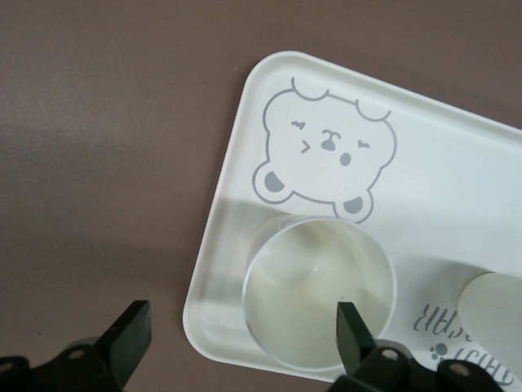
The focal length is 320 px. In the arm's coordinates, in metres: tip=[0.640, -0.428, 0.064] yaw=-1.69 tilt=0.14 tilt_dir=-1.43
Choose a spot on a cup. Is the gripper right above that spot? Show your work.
Cup: at (318, 295)
Where the gripper would land: (242, 311)
Gap right in the picture ≈ 0.057 m
Gap up in the picture ≈ -0.009 m, ignoring height (the point only appears above the landing spot because of the viewpoint)
Picture right, in the arm's axes = (cos(yaw), sin(yaw)) = (cos(-1.69), sin(-1.69)) = (-0.119, -0.993)
Picture up, in the arm's axes = (-sin(yaw), cos(yaw)) = (0.993, -0.119)
Move = gap right · picture right + gap up · picture up = 0.057 · (-0.119, -0.993) + (-0.009) · (0.993, -0.119) = (-0.016, -0.056) m
Goal = tip + move = (0.640, -0.428) + (-0.016, -0.056) = (0.624, -0.484) m
Distance to move = √((-0.016)² + (-0.056)²) = 0.058 m
Lined up (within 0.02 m)? 0.058 ≥ 0.02, so no
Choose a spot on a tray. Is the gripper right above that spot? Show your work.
Tray: at (440, 163)
Where the gripper would land: (242, 311)
Gap right in the picture ≈ 0.158 m
Gap up in the picture ≈ 0.082 m
Picture right, in the arm's axes = (cos(yaw), sin(yaw)) = (cos(-1.69), sin(-1.69)) = (-0.119, -0.993)
Picture up, in the arm's axes = (-sin(yaw), cos(yaw)) = (0.993, -0.119)
Move = gap right · picture right + gap up · picture up = 0.158 · (-0.119, -0.993) + 0.082 · (0.993, -0.119) = (0.063, -0.167) m
Goal = tip + move = (0.640, -0.428) + (0.063, -0.167) = (0.703, -0.595) m
Distance to move = √(0.063² + (-0.167)²) = 0.178 m
Lined up (within 0.02 m)? 0.178 ≥ 0.02, so no
